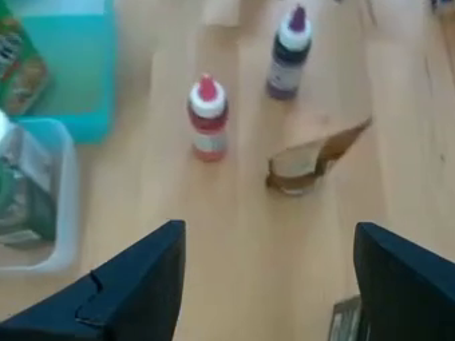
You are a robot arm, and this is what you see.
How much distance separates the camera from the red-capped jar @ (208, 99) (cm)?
Roughly 34.3 centimetres.
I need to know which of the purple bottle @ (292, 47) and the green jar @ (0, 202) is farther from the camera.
Probably the purple bottle.
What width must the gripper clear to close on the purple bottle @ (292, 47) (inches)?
Roughly 1.2 inches.
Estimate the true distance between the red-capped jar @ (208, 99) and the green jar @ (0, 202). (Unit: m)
The distance is about 0.167 metres.
